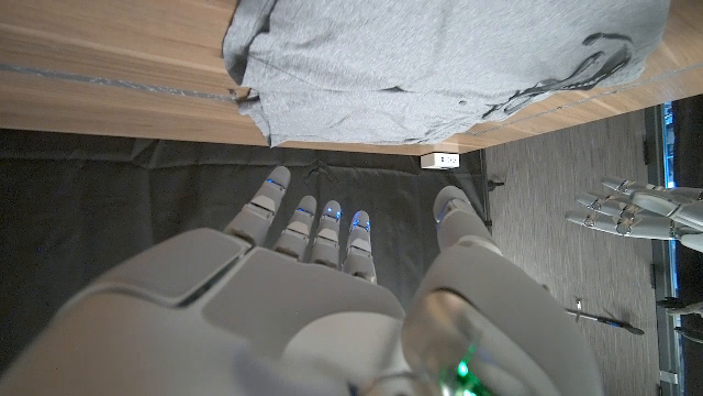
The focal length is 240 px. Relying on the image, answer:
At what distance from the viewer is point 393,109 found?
1.415 ft

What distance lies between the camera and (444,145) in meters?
0.800

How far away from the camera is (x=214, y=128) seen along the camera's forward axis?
49.6cm

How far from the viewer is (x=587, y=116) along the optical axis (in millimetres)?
593

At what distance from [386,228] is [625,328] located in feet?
5.710

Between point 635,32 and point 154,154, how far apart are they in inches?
31.42

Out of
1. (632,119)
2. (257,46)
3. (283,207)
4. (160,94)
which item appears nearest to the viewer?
(257,46)

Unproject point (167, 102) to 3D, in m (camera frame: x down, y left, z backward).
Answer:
(-0.144, 0.277, -0.375)

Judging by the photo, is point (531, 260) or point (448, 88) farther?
point (531, 260)

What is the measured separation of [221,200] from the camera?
59.5 cm

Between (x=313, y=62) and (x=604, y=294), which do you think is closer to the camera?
(x=313, y=62)

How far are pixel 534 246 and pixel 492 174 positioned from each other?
585 millimetres

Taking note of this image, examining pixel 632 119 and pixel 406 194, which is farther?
pixel 632 119

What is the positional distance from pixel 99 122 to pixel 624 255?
2378 mm

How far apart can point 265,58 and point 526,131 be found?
74.8 centimetres

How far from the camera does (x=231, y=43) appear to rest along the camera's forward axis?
0.249 metres

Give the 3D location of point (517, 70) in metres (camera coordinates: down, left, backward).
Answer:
(-0.170, -0.236, -0.336)

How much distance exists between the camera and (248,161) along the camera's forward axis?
2.060 feet

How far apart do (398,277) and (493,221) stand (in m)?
1.581

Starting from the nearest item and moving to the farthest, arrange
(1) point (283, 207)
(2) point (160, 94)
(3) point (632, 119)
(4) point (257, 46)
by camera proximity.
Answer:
(4) point (257, 46), (2) point (160, 94), (1) point (283, 207), (3) point (632, 119)

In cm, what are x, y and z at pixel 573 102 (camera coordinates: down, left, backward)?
(-19.1, -46.5, -49.9)

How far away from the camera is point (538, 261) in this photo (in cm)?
178.8

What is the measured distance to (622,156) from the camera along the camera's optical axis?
1.459 metres
